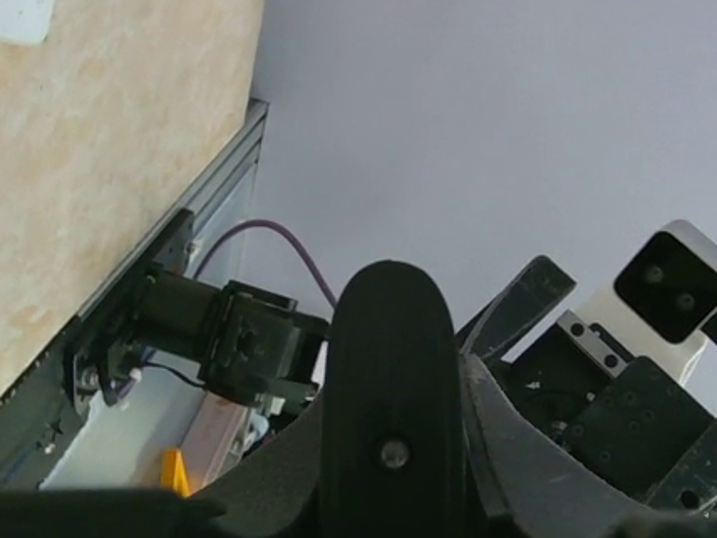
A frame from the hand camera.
depth at the surface at x=692, y=4: 65.2 cm
depth at the surface at x=476, y=126: 77.3 cm
depth at the surface at x=295, y=537: 6.8 cm
depth at the surface at x=483, y=252: 86.0 cm
depth at the surface at x=557, y=517: 7.8 cm
depth at the surface at x=255, y=180: 87.7 cm
Euclidean the surface at x=557, y=517–the surface at x=295, y=537: 2.9 cm
sensor-to-surface at x=250, y=153 distance: 81.5 cm
